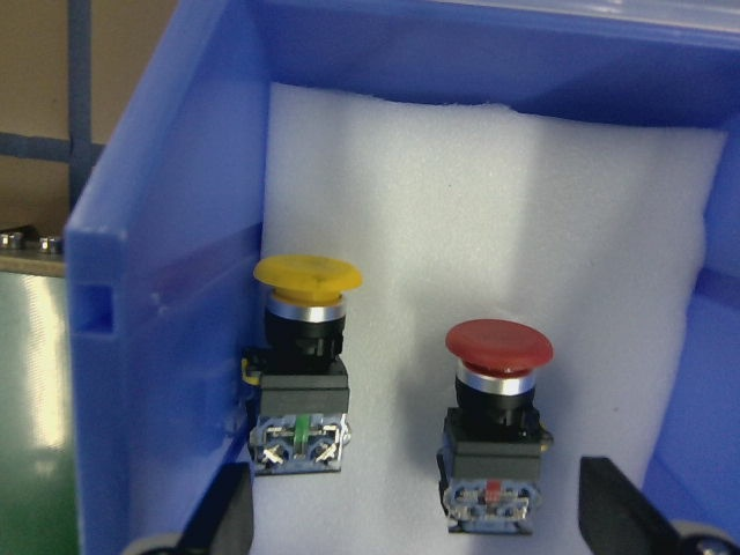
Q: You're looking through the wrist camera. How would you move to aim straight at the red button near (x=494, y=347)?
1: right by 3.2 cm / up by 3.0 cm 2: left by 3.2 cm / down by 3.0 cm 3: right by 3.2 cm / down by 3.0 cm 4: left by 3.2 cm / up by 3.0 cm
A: 1
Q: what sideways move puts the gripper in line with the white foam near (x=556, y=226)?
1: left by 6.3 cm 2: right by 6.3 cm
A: 2
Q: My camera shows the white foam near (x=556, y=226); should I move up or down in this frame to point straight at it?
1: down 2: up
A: 2
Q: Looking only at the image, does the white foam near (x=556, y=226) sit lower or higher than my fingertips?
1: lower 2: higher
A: 2
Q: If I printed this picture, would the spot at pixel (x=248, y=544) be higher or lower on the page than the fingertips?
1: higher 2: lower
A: 2
